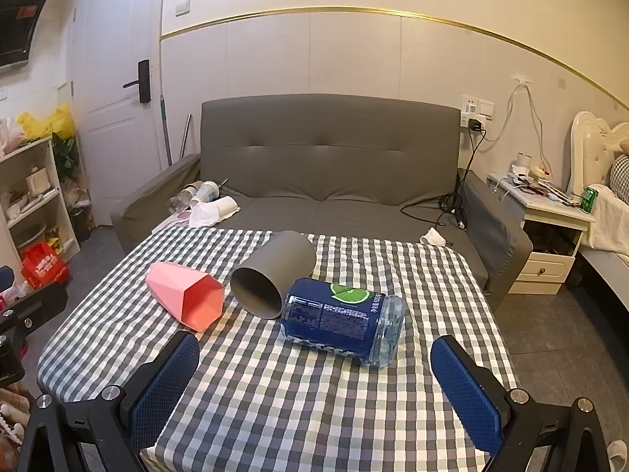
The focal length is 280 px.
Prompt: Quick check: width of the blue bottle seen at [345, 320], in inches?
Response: Best guess: 2.5 in.

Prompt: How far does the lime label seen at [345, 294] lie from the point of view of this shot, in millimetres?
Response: It's about 259 mm away.

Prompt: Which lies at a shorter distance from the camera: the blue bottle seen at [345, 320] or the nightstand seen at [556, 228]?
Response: Looks like the blue bottle.

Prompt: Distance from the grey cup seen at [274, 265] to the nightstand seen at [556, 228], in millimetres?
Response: approx 1294 mm

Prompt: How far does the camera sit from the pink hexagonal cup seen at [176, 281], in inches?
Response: That's 10.9 in.

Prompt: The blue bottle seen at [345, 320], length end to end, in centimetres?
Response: I'd guess 10.8 cm.

